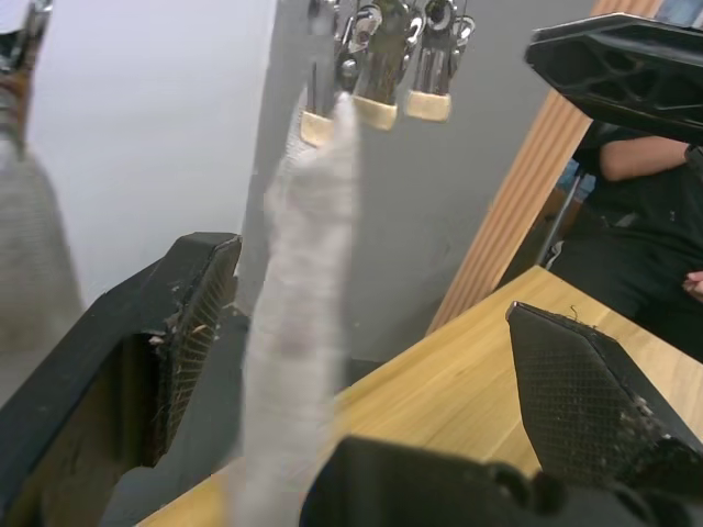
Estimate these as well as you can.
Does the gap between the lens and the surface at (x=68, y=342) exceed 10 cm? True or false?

False.

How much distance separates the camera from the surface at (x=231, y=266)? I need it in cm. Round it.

About 9 cm.

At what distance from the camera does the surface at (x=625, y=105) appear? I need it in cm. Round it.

About 12 cm.

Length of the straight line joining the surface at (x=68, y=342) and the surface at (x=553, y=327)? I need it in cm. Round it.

About 9 cm.

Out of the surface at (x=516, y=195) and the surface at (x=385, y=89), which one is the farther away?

The surface at (x=516, y=195).

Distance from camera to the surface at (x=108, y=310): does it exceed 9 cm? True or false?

False.

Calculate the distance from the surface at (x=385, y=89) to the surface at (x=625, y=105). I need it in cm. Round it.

About 7 cm.

